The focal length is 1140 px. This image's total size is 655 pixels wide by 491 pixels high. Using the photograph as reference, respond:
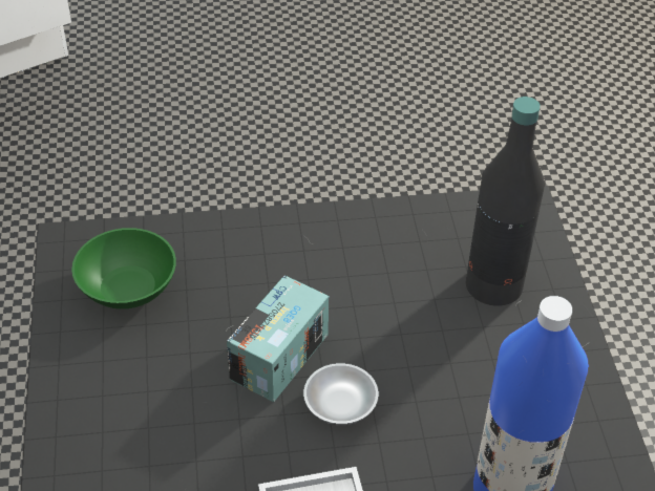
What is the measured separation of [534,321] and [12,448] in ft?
4.447

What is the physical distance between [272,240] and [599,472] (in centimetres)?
53.4

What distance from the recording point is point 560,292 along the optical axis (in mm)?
1491

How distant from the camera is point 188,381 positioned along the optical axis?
138.2cm

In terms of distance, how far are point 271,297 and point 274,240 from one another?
18.5 centimetres

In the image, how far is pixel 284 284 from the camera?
139.2 cm

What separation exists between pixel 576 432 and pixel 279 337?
1.209ft

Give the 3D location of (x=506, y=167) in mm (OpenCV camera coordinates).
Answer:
(209, -91, 1328)

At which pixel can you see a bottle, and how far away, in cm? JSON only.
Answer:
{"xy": [530, 414], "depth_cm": 111.0}

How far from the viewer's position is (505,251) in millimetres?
1399

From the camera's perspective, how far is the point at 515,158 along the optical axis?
1.320 meters

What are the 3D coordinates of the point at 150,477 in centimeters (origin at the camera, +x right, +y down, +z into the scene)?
(-20.0, 26.2, 128.6)

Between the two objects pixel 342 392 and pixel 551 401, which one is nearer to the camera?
pixel 551 401

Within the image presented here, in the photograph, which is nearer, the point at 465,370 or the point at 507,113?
the point at 465,370

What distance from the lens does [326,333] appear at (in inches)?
56.24

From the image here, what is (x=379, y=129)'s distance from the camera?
279.9 cm

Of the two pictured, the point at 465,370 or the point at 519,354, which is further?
the point at 465,370

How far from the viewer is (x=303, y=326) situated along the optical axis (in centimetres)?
134.9

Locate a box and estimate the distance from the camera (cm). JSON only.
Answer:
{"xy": [278, 338], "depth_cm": 133.4}
